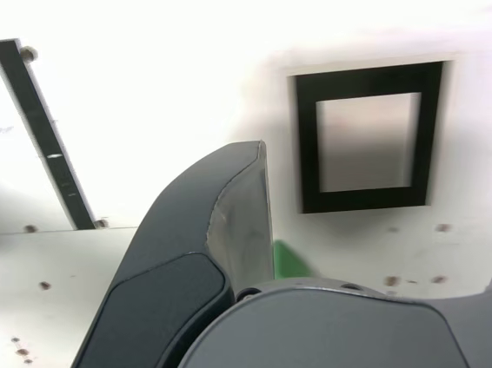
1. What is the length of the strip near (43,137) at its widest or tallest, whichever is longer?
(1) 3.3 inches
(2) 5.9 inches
2
